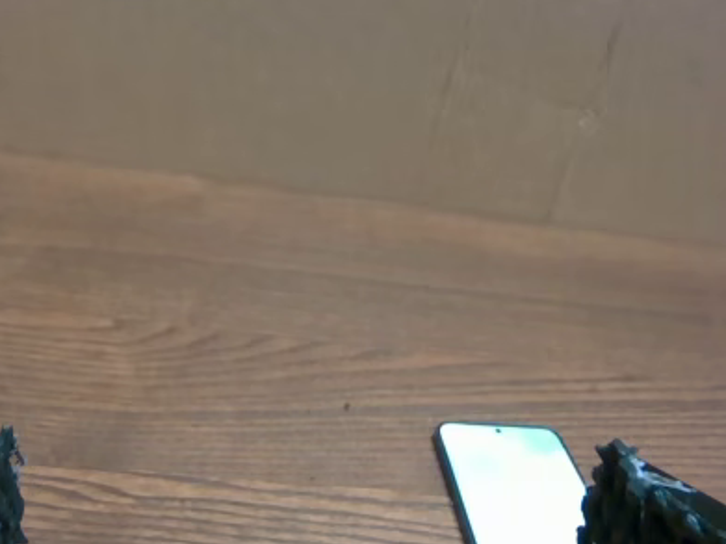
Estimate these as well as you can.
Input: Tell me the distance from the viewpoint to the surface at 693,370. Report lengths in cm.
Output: 47.0 centimetres
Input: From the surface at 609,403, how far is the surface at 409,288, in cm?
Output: 16.5 centimetres
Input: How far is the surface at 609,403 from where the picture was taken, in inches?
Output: 16.3 inches
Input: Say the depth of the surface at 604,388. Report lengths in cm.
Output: 42.5 centimetres
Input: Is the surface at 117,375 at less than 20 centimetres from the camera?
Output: no
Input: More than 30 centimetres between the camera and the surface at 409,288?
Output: yes
